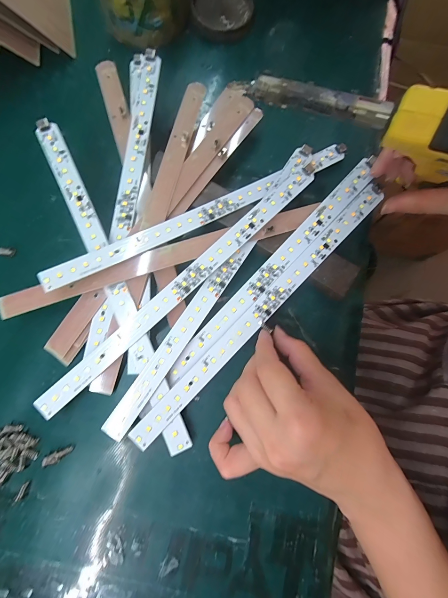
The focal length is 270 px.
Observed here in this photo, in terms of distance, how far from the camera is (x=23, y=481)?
20.7 centimetres

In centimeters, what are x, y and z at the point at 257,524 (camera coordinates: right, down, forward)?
(2.5, 17.1, 20.7)

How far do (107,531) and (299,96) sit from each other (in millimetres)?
327

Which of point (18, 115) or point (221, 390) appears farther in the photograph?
point (18, 115)

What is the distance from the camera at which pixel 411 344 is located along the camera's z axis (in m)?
0.30

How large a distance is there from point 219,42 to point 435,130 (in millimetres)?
264

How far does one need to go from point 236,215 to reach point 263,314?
9.0 cm

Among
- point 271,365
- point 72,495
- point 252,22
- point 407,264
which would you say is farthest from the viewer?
point 407,264

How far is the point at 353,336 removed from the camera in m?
0.24

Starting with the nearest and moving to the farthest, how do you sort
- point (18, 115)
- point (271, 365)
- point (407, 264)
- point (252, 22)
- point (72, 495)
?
point (271, 365)
point (72, 495)
point (18, 115)
point (252, 22)
point (407, 264)

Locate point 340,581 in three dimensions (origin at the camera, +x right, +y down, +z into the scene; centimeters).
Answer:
(11.6, 28.0, 27.1)

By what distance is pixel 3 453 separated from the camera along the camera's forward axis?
0.678 feet

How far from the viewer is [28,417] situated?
217mm

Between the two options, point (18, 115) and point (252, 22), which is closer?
point (18, 115)

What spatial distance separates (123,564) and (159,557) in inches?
1.03

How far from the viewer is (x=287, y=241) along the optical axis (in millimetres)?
234

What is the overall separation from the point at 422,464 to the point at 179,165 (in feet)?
1.13

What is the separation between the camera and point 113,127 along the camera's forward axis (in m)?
0.25

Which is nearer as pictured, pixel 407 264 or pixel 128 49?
pixel 128 49

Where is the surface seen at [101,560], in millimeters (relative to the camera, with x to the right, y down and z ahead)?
(-89, 190, 198)

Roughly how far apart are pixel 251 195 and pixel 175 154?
0.08 m

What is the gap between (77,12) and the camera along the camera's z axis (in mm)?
291

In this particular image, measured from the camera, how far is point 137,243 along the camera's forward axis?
0.734ft
